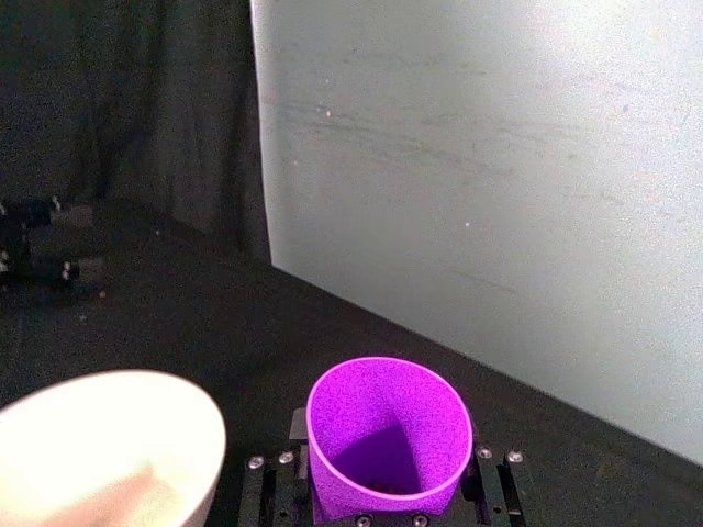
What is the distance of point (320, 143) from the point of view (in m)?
0.882

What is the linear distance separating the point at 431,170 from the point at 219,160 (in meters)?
0.449

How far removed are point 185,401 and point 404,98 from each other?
629 millimetres

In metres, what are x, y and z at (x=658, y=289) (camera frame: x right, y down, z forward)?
(0.422, 0.035, 0.588)

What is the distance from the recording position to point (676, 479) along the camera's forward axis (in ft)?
1.078

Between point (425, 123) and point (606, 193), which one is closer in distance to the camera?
point (606, 193)

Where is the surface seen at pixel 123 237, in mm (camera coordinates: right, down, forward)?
(-350, -41, 663)

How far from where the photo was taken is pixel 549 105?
0.604 m

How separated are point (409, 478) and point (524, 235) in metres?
0.587

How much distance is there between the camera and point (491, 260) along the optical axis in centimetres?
72.5

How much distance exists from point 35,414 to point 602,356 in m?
0.705

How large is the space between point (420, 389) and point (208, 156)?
861 millimetres

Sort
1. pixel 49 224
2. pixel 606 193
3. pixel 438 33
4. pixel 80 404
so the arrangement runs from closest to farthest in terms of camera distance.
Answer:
pixel 80 404, pixel 49 224, pixel 606 193, pixel 438 33

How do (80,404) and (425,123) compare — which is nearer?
(80,404)

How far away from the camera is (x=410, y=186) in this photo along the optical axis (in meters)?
0.780

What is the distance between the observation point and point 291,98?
0.897 meters

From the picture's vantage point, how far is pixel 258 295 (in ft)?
1.754

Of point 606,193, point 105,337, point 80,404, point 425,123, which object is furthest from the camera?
point 425,123

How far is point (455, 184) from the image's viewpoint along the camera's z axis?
72.5cm

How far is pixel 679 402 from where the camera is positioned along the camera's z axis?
2.015 feet

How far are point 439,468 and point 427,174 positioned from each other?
2.132ft

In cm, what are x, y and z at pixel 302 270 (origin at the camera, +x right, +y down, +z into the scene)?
(-11.5, 1.6, 103.6)

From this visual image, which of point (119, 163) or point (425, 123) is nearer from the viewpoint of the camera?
point (425, 123)
